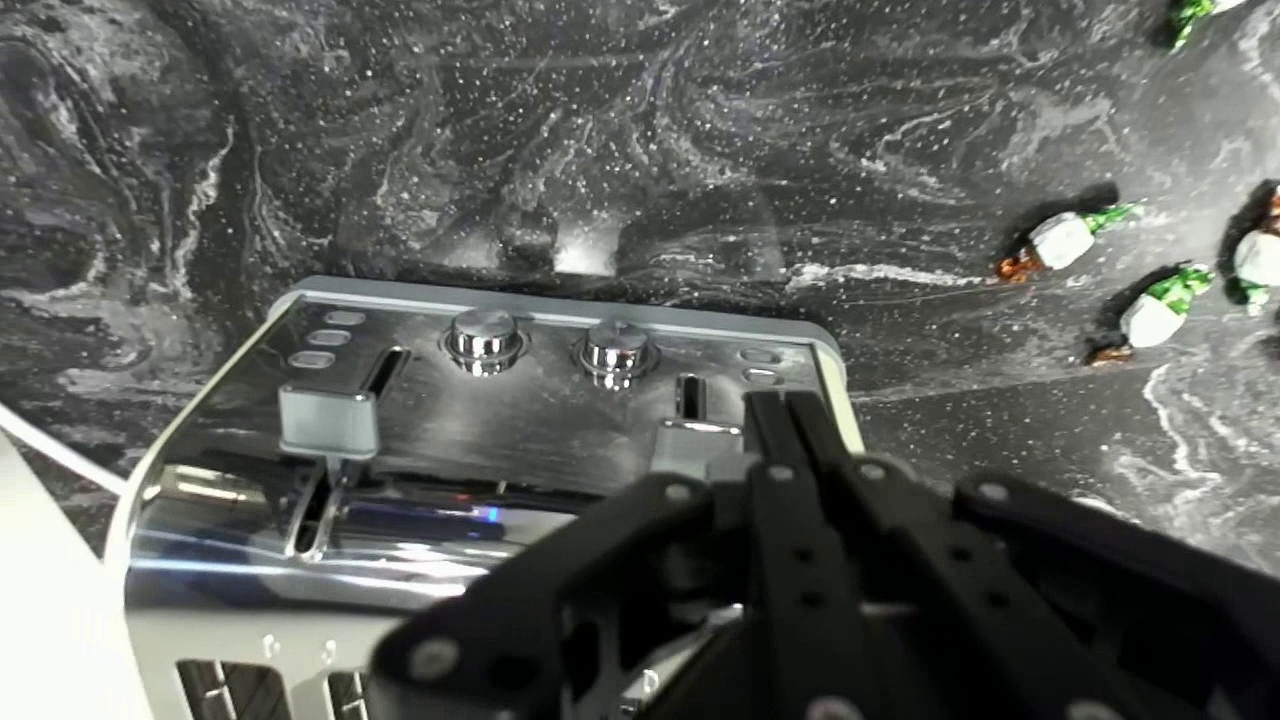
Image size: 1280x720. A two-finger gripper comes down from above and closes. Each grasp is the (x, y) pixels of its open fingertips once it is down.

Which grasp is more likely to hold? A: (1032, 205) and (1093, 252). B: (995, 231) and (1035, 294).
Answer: A

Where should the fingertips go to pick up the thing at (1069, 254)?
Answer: [[1019, 213], [1065, 273]]

